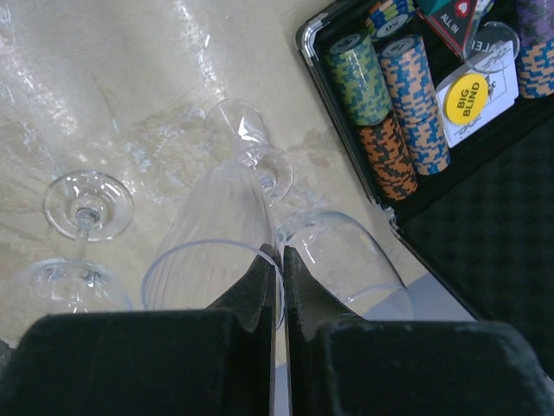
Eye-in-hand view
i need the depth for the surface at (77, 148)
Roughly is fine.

It's about 11 inches away.

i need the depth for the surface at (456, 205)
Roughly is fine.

It's about 14 inches away.

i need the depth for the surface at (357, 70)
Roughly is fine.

It's about 11 inches away.

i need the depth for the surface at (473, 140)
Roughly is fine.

It's about 15 inches away.

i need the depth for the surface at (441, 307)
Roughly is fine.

It's about 19 inches away.

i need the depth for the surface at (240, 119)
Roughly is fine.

It's about 12 inches away.

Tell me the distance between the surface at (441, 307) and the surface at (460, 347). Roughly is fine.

It comes to 21 inches.

